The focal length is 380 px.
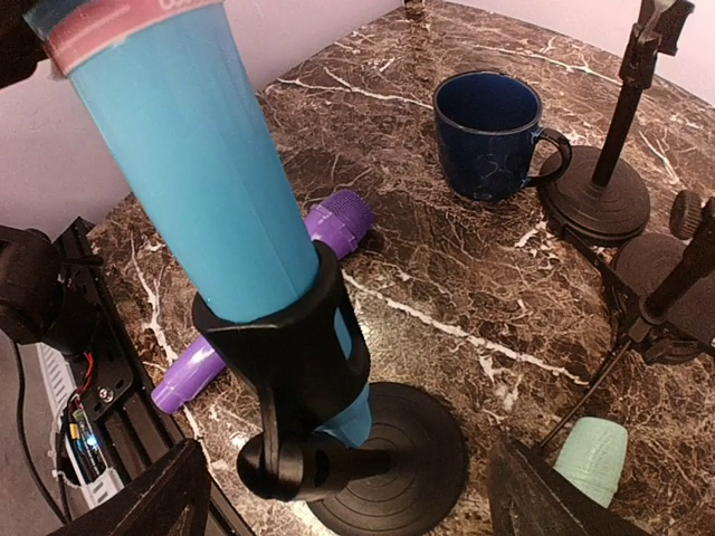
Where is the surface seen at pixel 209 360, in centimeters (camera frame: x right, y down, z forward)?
(-10.4, 6.9, 27.0)

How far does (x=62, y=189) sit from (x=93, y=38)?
51.9 cm

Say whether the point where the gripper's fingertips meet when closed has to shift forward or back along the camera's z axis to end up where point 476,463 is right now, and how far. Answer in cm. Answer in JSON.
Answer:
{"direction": "forward", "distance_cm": 12.6}

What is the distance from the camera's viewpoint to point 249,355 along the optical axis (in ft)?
0.30

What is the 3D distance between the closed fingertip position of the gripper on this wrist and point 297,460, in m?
0.01

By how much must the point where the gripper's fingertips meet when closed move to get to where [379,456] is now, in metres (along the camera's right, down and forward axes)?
(0.018, 0.058, 0.113)

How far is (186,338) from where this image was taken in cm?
31.7

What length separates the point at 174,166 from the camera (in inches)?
2.49

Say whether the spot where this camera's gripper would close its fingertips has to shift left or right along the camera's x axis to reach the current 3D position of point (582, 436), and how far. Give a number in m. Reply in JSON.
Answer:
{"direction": "right", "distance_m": 0.138}

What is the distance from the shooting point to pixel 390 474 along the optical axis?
22.1 centimetres

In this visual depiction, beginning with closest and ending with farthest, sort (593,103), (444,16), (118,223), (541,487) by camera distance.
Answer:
(541,487)
(593,103)
(118,223)
(444,16)

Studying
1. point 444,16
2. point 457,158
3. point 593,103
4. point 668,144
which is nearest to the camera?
point 457,158

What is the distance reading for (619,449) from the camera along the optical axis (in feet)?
0.55

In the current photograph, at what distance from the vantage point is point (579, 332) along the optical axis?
24.6 cm

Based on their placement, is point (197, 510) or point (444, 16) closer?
point (197, 510)

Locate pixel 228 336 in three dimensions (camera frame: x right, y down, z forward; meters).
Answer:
(-0.029, 0.017, 0.090)

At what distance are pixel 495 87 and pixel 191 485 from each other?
34.1cm

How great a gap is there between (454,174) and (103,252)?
40.7 centimetres

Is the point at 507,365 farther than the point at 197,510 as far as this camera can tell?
Yes

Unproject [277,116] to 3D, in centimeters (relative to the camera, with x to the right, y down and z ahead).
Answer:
(-8.9, -19.4, 45.8)

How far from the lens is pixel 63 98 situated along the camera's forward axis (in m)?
0.35

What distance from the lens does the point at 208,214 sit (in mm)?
71

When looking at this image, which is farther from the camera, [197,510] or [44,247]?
[44,247]

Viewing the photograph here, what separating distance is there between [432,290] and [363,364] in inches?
7.24

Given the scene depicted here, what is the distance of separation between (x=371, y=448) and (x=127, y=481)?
213 millimetres

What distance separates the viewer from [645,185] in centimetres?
27.4
